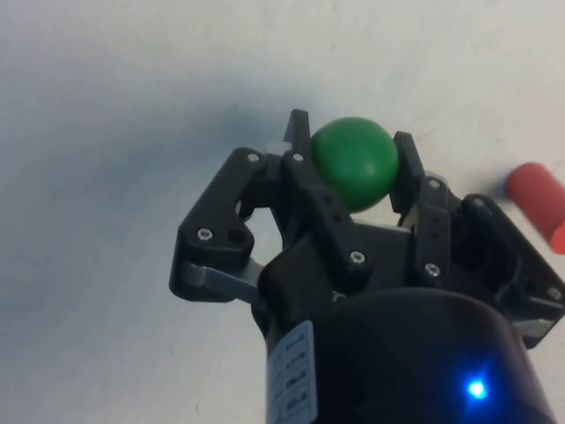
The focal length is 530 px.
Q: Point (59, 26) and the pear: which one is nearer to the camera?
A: I can't find the pear in this picture.
Q: Where in the image do you see a ball, and how far from the camera (in inches)?
A: (353, 162), 7.7in
